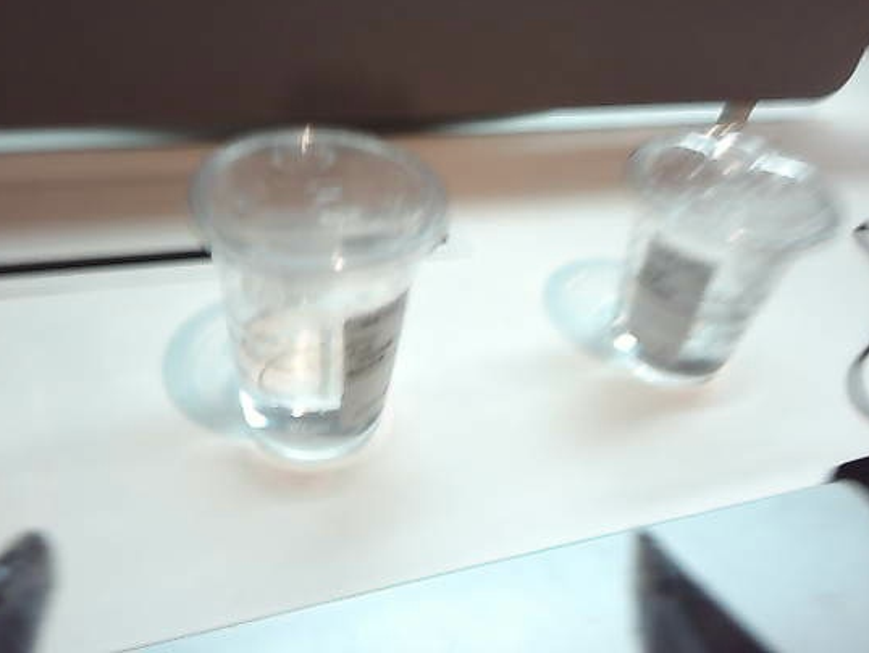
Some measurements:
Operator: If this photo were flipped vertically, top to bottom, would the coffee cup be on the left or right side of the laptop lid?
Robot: left
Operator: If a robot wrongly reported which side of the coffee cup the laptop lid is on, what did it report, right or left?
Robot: left
